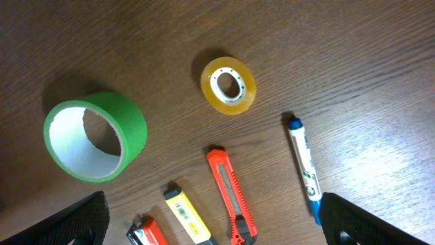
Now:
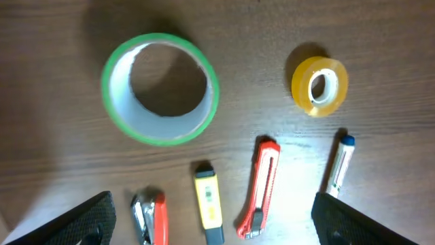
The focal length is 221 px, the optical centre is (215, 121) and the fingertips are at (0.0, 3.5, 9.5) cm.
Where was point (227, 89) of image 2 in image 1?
[156, 117]
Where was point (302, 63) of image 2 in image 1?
[203, 71]
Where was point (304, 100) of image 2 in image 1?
[219, 103]
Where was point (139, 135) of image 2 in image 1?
[88, 177]
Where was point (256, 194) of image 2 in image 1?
[229, 202]
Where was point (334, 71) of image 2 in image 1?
[228, 66]
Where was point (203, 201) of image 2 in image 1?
[181, 219]
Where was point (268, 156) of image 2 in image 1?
[219, 163]
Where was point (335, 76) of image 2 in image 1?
[233, 70]
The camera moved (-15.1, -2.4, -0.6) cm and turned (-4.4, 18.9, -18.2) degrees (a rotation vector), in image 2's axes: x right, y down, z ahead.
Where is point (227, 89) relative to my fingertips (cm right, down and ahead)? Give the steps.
Same point in image 1: (156, 117)
Lens distortion: small
Corrected for the turn = (156, 117) rotated by (4.4, -18.9, 18.2) degrees = (75, 64)
Parallax in x = 75 - 227 = -152 px
Pixels from centre = 75 - 215 = -140 px
Depth = (focal length · move right - pixels from centre · move ahead) / parallax = (221 · (-15.1) - (-140) · (-0.6)) / (-152) = (-3337.1 - 84) / (-152) = -3421.1 / (-152) = 22.5 cm
Right of the camera = (x - centre x) · depth / focal length = (227 - 215) · 22.5 / 221 = 1.2 cm
Down from the camera = (y - centre y) · depth / focal length = (89 - 121) · 22.5 / 221 = -3.3 cm
From the fingertips = (right, down, depth) - fingertips = (1.2, -3.3, 22.5) - (0.0, 3.5, 9.5) = (1.2, -6.8, 13.0) cm
Would the fingertips close on that exact spot? no
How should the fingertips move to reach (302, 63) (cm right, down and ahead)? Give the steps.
Same point in image 1: (203, 71)
Lens distortion: small
Corrected for the turn = (203, 71) rotated by (4.4, -18.9, 18.2) degrees = (147, 36)
Parallax in x = 147 - 302 = -155 px
Pixels from centre = 147 - 215 = -68 px
Depth = (focal length · move right - pixels from centre · move ahead) / parallax = (221 · (-15.1) - (-68) · (-0.6)) / (-155) = (-3337.1 - 40.8) / (-155) = -3377.9 / (-155) = 21.8 cm
Right of the camera = (x - centre x) · depth / focal length = (302 - 215) · 21.8 / 221 = 8.6 cm
Down from the camera = (y - centre y) · depth / focal length = (63 - 121) · 21.8 / 221 = -5.7 cm
From the fingertips = (right, down, depth) - fingertips = (8.6, -5.7, 21.8) - (0.0, 3.5, 9.5) = (8.6, -9.2, 12.3) cm
Would the fingertips close on that exact spot? no
